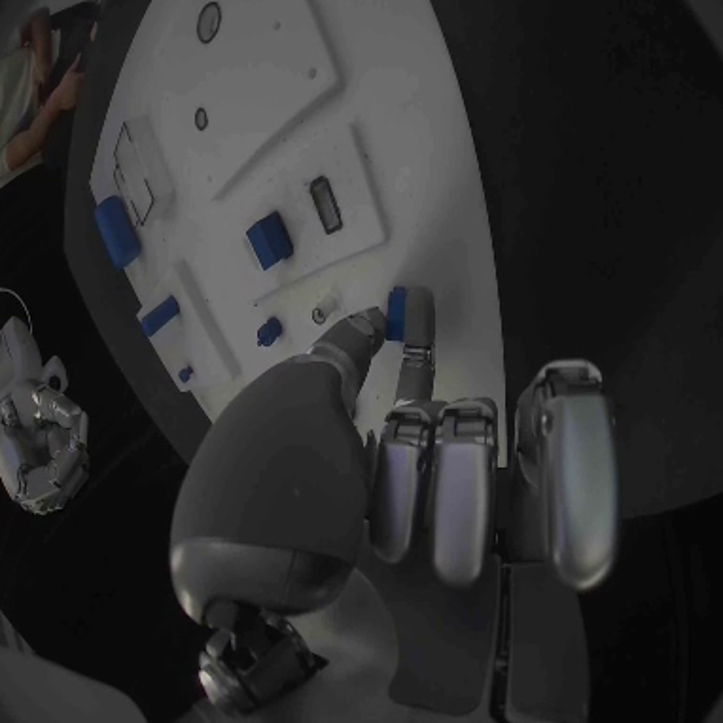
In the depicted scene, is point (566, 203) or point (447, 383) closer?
point (566, 203)

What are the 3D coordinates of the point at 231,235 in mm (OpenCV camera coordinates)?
(-86, -68, 152)

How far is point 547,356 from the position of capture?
0.131 m

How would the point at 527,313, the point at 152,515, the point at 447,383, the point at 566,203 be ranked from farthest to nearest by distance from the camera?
the point at 152,515 → the point at 447,383 → the point at 527,313 → the point at 566,203

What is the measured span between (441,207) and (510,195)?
34 millimetres

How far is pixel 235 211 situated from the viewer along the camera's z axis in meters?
0.141

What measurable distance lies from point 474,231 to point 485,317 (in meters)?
0.039

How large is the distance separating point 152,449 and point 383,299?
45.95 inches

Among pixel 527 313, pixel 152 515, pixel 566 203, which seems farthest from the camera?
pixel 152 515

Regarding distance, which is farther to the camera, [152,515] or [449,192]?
[152,515]

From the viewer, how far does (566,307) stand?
114 millimetres

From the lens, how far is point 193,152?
129 millimetres

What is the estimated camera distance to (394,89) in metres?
0.093

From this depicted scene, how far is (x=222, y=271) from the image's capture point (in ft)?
0.596

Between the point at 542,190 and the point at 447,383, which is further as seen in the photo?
the point at 447,383

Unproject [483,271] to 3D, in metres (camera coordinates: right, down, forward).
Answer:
(0.062, -0.037, 0.121)

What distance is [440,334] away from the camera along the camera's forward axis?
14.7 centimetres

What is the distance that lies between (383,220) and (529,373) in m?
0.115

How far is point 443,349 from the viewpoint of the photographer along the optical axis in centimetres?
15.0

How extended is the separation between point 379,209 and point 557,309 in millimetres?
106

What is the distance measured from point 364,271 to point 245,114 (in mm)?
101

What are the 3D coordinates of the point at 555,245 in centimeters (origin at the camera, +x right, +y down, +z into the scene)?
(9.8, -4.8, 10.3)

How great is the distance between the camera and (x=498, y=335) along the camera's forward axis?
13.4 centimetres
